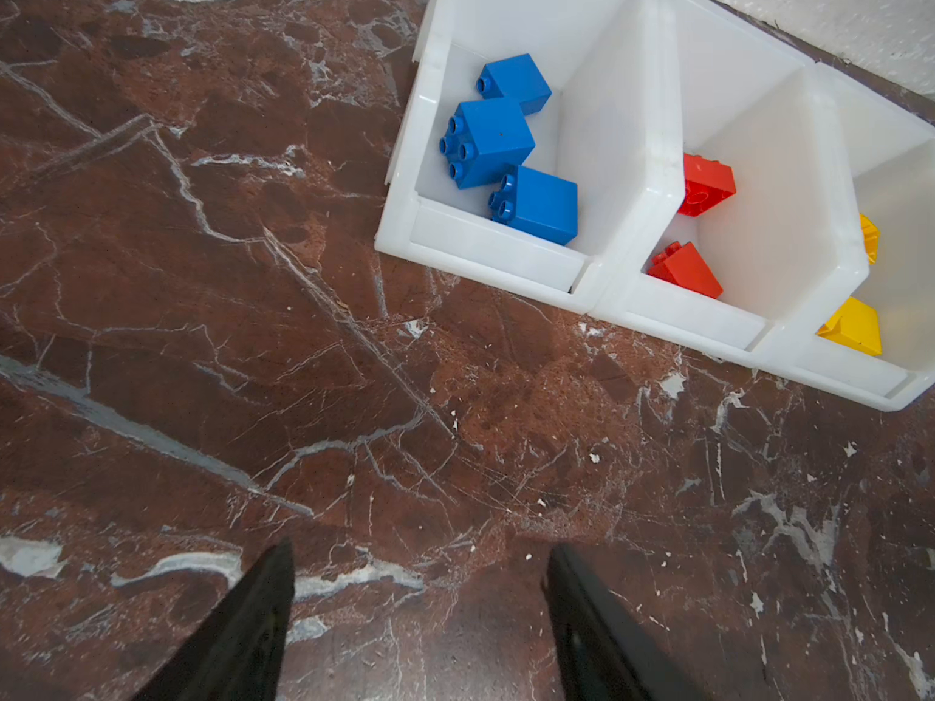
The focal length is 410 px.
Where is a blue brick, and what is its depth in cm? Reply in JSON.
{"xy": [537, 201], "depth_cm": 22.5}
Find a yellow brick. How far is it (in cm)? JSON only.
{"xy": [853, 327], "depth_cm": 27.6}
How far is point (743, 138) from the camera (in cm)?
28.6
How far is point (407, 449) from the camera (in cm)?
20.5
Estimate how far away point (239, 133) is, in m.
0.223
